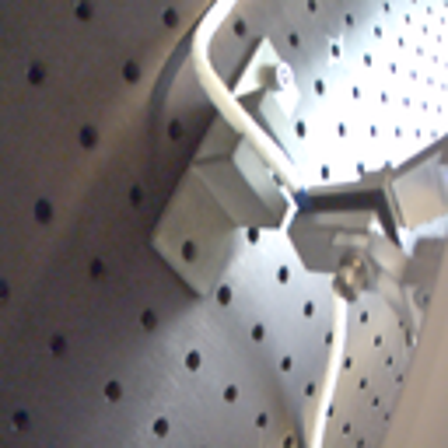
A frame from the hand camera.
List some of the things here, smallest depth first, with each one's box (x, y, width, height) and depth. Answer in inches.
1. white cable: [192, 0, 109, 192], 5.0 in
2. metal mounting bracket: [150, 38, 148, 256], 5.4 in
3. metal screw: [270, 63, 24, 28], 6.4 in

